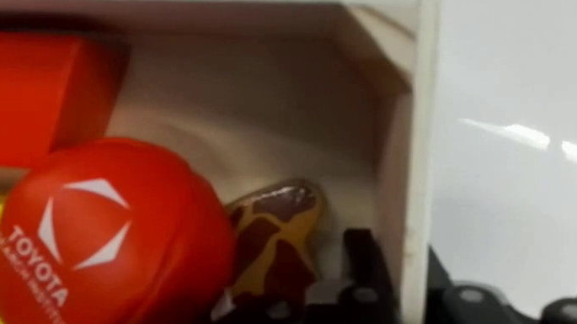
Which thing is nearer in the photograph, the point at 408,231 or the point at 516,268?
the point at 408,231

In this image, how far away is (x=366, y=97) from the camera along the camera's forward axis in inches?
6.96

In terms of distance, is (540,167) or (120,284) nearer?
(120,284)

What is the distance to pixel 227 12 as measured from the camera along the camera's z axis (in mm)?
137

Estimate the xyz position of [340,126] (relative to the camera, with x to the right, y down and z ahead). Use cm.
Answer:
(1.5, -1.0, 17.9)

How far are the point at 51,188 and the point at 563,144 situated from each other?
0.459 feet

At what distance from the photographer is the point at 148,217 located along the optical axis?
0.457 ft

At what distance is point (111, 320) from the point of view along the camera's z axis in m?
0.132

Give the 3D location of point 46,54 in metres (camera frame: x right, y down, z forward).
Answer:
(-0.057, -0.025, 0.147)

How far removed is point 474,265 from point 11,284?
13.1 centimetres

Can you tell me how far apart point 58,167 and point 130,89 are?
0.045 m

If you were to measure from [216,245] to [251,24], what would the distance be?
5.5 cm

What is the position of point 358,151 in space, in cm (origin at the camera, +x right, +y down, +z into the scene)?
(2.0, -0.3, 18.1)

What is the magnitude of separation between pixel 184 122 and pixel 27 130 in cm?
4.6

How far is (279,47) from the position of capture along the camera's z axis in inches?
6.85

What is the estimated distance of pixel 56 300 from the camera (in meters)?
0.132

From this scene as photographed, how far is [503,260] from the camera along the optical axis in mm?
189

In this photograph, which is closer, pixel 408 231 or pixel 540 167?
pixel 408 231

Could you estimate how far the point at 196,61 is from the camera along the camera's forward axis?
0.176 metres

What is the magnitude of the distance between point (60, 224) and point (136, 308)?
25mm

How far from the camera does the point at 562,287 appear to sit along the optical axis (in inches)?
7.44
